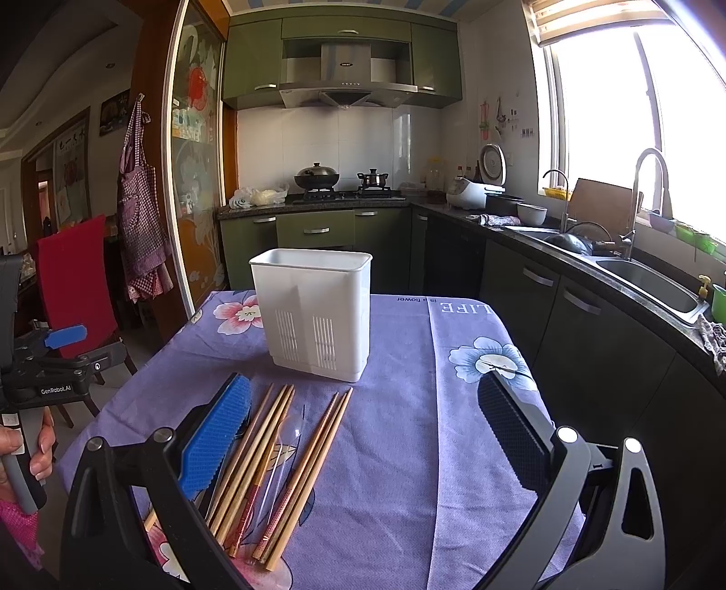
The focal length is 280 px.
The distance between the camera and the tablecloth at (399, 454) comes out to 250 millimetres.
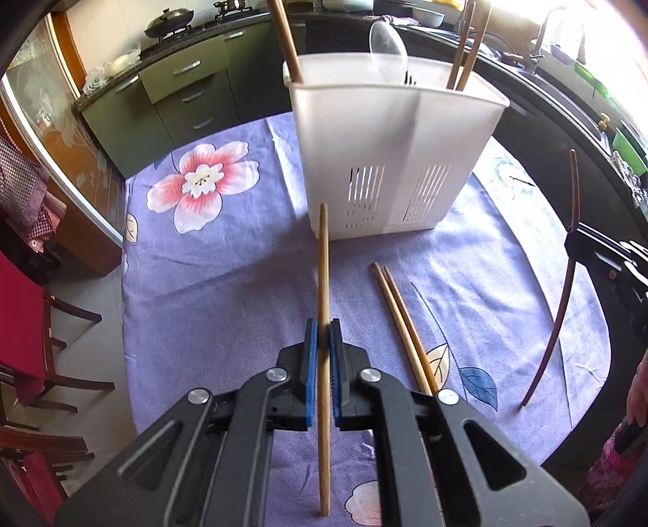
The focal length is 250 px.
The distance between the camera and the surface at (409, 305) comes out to 209 millimetres.
